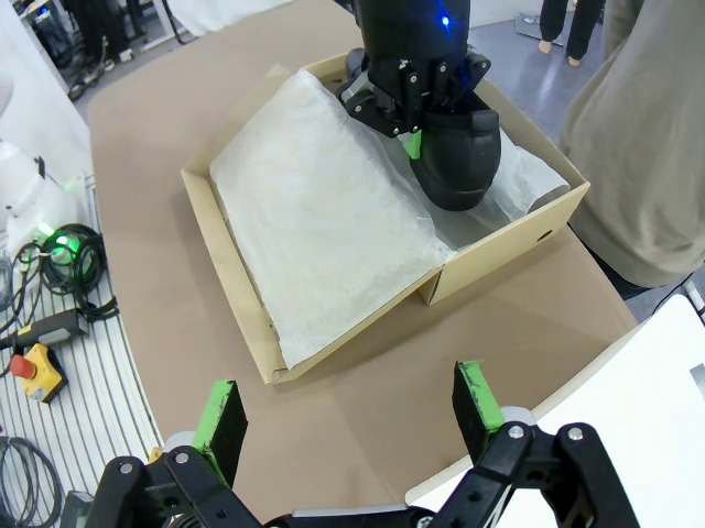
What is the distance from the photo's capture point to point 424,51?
230 millimetres

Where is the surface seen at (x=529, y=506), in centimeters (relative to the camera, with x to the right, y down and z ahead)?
(14.0, 18.7, 25.7)

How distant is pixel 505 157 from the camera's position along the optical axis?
403 mm

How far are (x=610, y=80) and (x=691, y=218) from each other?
0.770ft

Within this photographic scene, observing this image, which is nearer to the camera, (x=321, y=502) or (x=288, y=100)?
(x=321, y=502)

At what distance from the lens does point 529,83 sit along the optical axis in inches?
76.27

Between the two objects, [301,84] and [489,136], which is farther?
[301,84]

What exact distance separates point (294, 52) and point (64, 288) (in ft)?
2.079

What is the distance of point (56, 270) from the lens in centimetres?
61.7

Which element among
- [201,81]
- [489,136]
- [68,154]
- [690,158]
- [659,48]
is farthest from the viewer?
[68,154]

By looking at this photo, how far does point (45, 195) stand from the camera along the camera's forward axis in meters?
0.599

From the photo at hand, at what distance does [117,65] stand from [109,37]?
23.8cm

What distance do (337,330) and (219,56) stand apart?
0.639m

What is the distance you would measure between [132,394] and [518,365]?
1.901ft

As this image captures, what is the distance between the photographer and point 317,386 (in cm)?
42.9

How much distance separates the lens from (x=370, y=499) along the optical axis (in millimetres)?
373

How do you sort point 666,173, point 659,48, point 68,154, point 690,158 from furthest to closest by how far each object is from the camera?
point 68,154
point 666,173
point 690,158
point 659,48

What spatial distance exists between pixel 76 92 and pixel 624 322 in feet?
10.390

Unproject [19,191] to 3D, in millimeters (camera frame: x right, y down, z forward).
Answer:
(-620, -149, 542)

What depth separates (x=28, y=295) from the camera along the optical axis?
0.622 m

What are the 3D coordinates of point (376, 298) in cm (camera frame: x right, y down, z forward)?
(2.2, 2.6, 37.9)

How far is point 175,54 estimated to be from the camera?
2.382 ft

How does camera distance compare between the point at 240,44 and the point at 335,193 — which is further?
the point at 240,44
